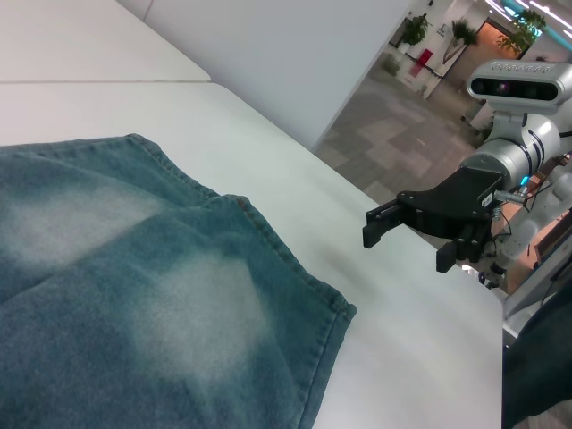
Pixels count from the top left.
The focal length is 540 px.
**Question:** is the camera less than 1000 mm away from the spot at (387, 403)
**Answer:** Yes.

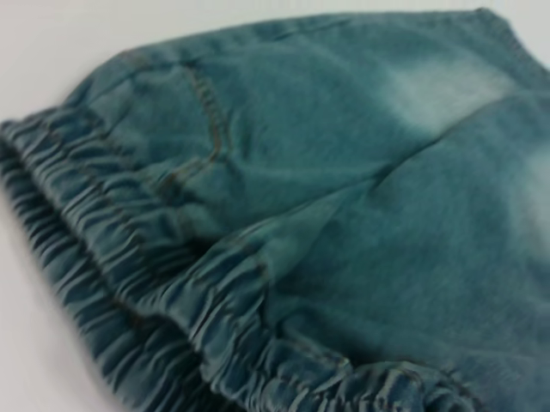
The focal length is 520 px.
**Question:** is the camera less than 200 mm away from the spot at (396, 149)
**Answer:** No.

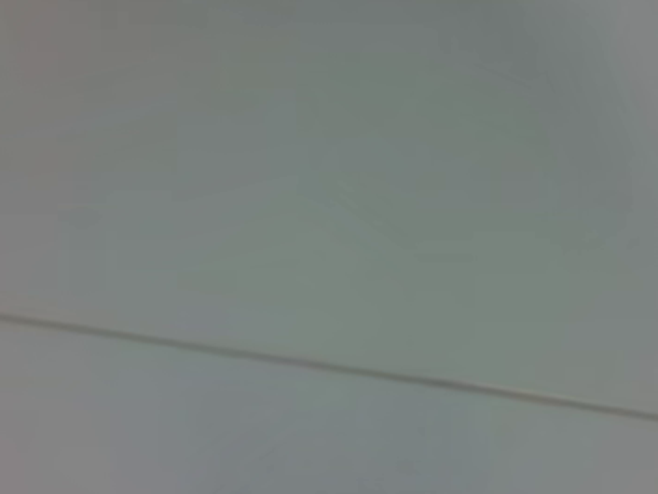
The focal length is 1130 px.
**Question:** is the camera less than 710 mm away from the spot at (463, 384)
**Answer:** Yes.

